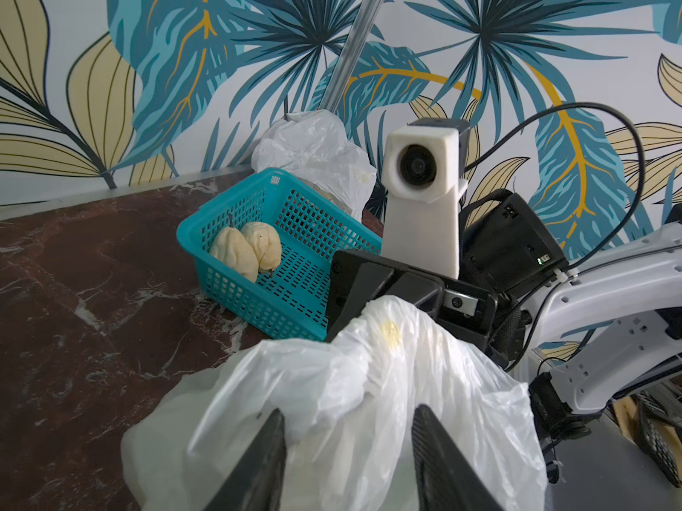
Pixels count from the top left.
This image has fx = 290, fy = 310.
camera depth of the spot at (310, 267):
55.0 cm
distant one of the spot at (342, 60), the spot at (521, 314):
the spot at (342, 60)
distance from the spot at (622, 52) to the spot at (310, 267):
68.7 cm
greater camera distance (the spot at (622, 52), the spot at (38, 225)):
the spot at (622, 52)
